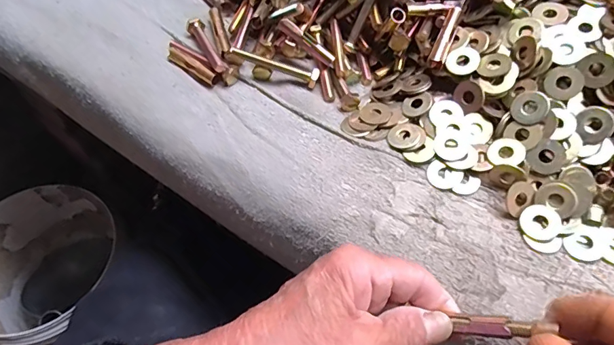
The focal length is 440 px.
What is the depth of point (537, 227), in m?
0.257
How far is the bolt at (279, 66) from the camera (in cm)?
32.7
